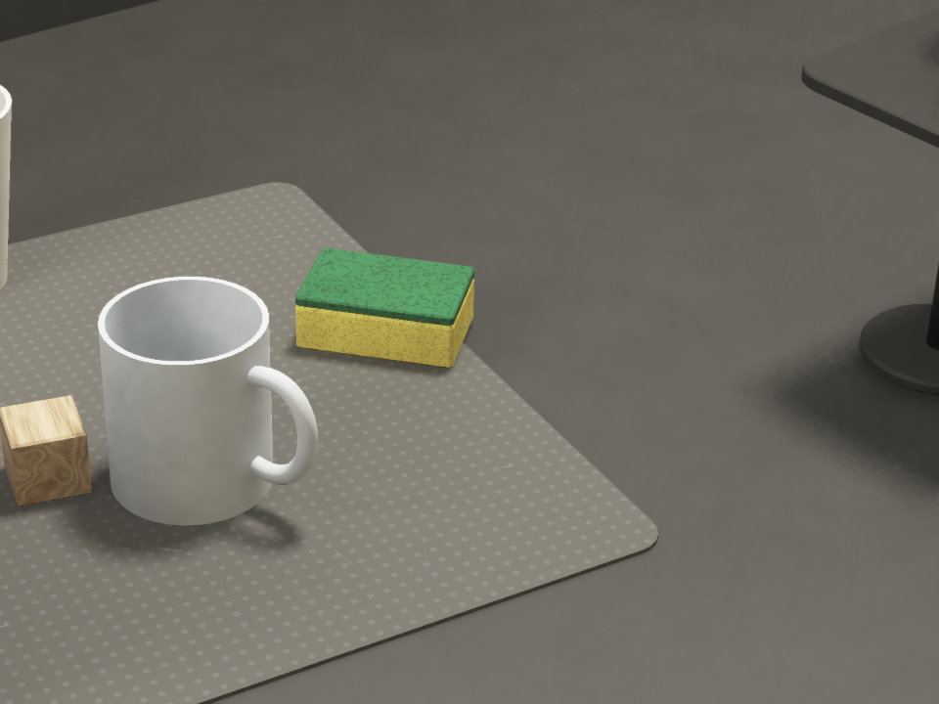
What distance separates the mug located at [198, 410] from the sponge located at [384, 307] (cm)? Tell me briefly.
Estimated: 18.1 cm.
Could you estimate how far the surface at [400, 261] is from the camera (cm)? Tell me briefly.
Somewhere near 125.9 cm.
Is the surface at [238, 273] less than 54 cm from the camera? (Y/N)
N
Estimate the camera's range to the cube located at [45, 451]. (Unit: cm) Tell me briefly.
Roughly 109.7 cm.
Please report the distance between the lens and the sponge located at [384, 307]. (Unit: cm) Tell me briefly.
Looks like 121.6 cm.
Checking: how far is the mug located at [198, 410] from my camera right now (cm)? Tell me briefly.
Roughly 106.4 cm from the viewpoint.
